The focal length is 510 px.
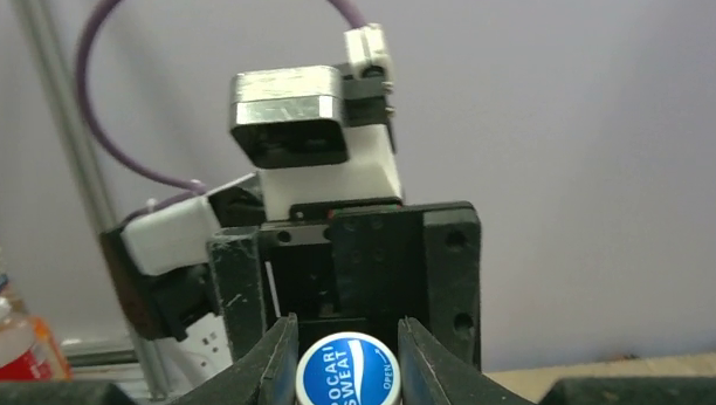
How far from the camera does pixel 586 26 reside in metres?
0.661

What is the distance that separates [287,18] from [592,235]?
56.1cm

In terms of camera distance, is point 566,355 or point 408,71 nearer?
point 408,71

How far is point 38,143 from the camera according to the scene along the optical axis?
82.3 cm

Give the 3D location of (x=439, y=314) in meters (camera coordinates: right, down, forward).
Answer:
(0.032, 0.044, 0.200)

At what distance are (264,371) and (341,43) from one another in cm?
63.8

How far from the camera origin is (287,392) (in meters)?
0.086

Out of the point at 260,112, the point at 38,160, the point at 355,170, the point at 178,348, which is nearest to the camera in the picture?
the point at 260,112

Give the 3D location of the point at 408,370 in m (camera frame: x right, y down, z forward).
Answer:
(0.011, 0.035, 0.105)

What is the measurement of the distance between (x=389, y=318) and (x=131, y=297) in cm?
37.7

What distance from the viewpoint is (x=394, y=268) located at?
218 millimetres

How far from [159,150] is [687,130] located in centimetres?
76.5

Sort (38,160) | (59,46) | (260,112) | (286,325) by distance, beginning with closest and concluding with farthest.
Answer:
(286,325) → (260,112) → (59,46) → (38,160)

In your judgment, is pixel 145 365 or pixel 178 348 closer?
pixel 178 348

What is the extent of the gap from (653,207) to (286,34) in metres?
0.601

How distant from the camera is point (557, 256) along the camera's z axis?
80.9 centimetres

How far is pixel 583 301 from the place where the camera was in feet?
2.768

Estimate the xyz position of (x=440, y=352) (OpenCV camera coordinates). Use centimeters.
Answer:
(1.7, 3.0, 10.2)

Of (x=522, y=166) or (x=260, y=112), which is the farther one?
(x=522, y=166)

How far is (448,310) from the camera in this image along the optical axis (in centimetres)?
20.0

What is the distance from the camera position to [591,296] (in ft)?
2.752

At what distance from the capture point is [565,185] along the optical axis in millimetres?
757

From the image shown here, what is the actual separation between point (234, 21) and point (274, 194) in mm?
525
